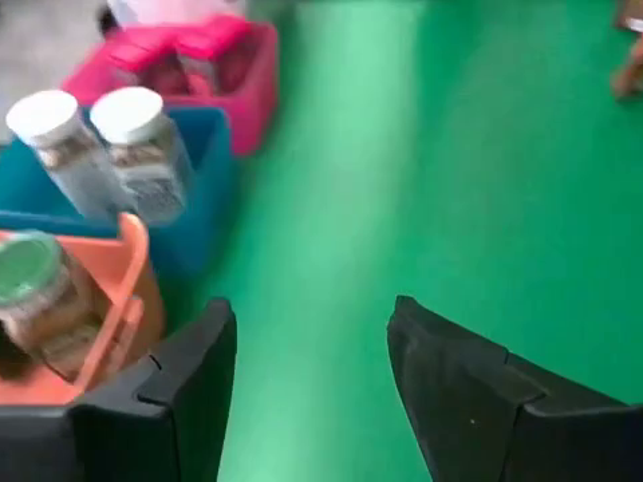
(1) From the camera's perspective, if the gripper moves sideways to knock the white-capped jar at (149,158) aside, is the gripper side farthest from the white-capped jar its left or right?
Solution: Right
(2) Does the white-capped jar appear somewhere other than right of the photo's centre?
Solution: Yes
